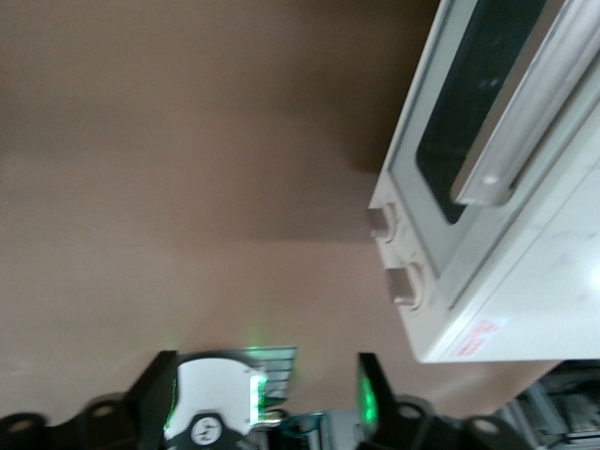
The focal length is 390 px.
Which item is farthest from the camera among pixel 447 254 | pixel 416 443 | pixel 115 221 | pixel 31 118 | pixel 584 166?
pixel 115 221

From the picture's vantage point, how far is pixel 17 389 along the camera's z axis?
0.64 meters

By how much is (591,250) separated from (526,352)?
0.12 m

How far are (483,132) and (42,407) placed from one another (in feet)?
2.75

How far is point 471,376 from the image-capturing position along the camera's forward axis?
83.8cm

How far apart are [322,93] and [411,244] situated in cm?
15.6

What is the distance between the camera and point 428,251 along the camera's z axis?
0.931 ft

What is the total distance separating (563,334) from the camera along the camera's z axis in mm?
281

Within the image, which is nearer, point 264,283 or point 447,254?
point 447,254

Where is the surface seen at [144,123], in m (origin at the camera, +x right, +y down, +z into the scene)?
(-0.140, -0.092, 0.348)

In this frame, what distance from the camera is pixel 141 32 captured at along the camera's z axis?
29.7cm

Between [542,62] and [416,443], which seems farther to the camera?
[542,62]

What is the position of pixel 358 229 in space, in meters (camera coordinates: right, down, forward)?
(0.072, 0.006, 0.478)

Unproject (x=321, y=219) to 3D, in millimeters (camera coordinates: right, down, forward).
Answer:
(25, -6, 459)

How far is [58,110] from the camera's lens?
1.082ft

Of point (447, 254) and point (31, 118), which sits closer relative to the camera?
point (447, 254)

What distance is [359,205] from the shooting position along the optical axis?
451 millimetres

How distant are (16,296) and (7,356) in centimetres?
15.6

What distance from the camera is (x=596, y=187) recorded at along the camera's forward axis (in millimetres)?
179

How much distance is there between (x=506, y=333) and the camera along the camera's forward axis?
27.0 cm

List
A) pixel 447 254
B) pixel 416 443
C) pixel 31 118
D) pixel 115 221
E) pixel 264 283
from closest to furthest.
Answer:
pixel 416 443 → pixel 447 254 → pixel 31 118 → pixel 115 221 → pixel 264 283

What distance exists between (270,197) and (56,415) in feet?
2.13

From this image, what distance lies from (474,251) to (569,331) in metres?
0.12
